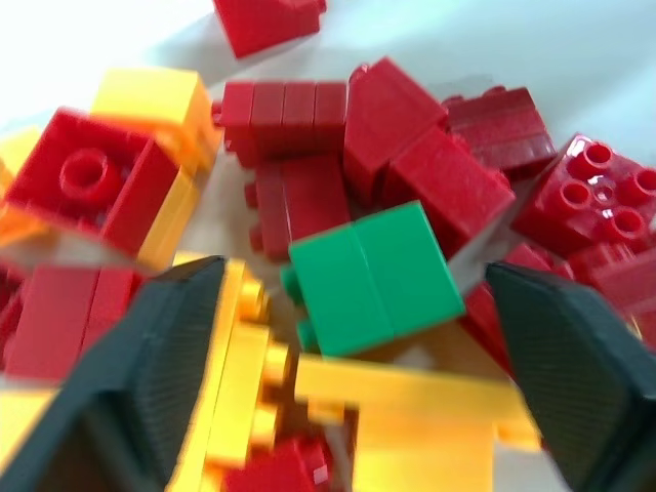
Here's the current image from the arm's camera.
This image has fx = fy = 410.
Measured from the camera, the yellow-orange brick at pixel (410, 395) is 3.7 inches away.
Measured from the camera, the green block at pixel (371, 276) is 3.9 inches away.
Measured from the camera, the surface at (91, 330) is 3.9 inches away.
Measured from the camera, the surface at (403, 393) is 3.7 inches away.
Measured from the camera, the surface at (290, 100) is 4.6 inches away.
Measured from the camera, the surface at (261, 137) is 4.8 inches away.
